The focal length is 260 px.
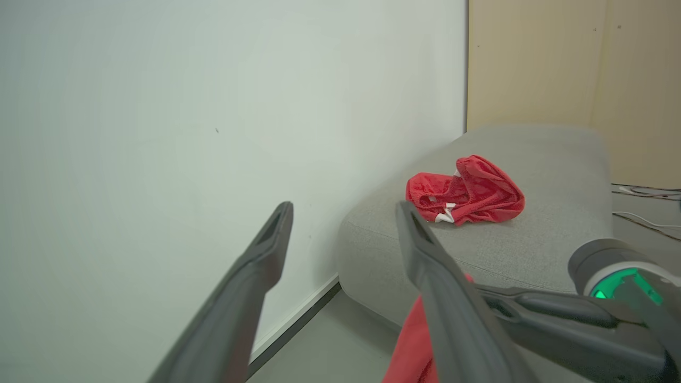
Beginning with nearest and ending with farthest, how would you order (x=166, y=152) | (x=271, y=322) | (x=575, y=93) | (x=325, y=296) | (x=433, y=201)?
(x=166, y=152) → (x=433, y=201) → (x=271, y=322) → (x=325, y=296) → (x=575, y=93)

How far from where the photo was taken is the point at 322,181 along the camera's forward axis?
2.437ft

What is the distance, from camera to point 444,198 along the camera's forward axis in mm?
529

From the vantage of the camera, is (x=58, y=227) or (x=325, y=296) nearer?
(x=58, y=227)

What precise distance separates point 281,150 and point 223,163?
0.483 ft

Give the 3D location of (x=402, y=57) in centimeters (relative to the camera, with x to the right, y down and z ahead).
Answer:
(22.8, -54.5, 94.7)

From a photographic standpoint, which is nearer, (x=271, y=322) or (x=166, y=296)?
(x=166, y=296)

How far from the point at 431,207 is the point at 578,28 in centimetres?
117.6

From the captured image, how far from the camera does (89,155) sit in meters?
0.359

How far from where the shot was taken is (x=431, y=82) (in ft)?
3.807

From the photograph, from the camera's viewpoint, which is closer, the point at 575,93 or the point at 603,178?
the point at 603,178

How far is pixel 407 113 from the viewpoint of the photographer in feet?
3.420

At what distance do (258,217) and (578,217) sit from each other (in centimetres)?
64.5

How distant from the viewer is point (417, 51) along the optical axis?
102.5 centimetres

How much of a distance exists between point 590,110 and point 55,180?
1.696 m

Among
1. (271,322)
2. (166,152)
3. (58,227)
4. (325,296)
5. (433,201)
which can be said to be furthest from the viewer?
(325,296)

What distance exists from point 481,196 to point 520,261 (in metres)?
0.139

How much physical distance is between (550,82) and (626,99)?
287 mm

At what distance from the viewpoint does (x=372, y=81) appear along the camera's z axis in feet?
2.752

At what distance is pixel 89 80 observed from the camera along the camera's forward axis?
0.345 metres

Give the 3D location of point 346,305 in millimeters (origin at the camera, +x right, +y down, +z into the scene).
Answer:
(17, 314, 799)

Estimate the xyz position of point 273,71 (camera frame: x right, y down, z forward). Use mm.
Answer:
(-151, -295, 568)

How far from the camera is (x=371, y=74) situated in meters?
0.828
